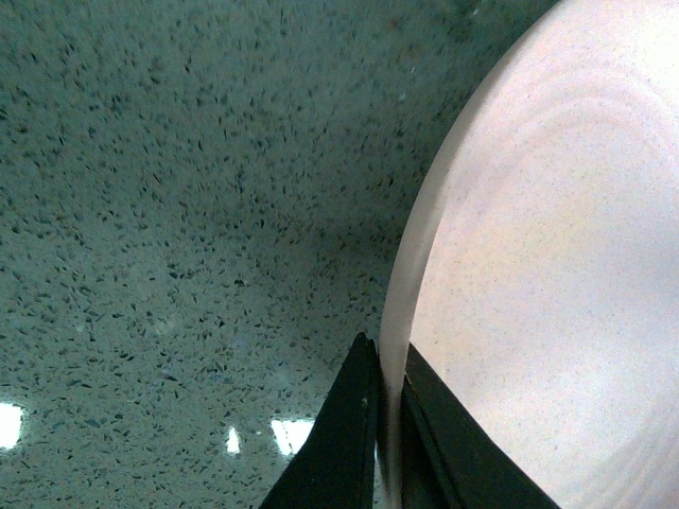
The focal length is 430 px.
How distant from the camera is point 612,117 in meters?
0.13

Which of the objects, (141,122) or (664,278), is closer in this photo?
(141,122)

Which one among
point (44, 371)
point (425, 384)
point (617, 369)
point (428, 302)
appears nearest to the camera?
point (425, 384)

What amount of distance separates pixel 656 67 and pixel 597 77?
0.086 feet

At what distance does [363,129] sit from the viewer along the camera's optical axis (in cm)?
16.1

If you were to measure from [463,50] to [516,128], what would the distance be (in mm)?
73

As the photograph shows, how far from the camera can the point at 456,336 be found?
0.396 ft

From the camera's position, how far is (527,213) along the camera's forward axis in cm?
12.7

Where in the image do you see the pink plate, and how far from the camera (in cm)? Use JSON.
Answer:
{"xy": [552, 264], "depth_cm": 13.5}

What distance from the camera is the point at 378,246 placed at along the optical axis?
0.17 metres

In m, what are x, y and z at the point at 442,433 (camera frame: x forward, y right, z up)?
(0.068, 0.017, -0.028)

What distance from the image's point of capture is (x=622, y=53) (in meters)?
0.12

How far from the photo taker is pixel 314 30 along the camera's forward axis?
0.15m

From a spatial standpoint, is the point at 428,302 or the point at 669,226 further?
the point at 669,226

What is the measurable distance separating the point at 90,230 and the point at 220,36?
7.8 centimetres

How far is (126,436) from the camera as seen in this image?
14.7 centimetres

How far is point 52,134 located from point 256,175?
0.210 feet

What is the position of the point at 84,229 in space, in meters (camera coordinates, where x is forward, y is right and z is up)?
(0.137, -0.083, 0.010)
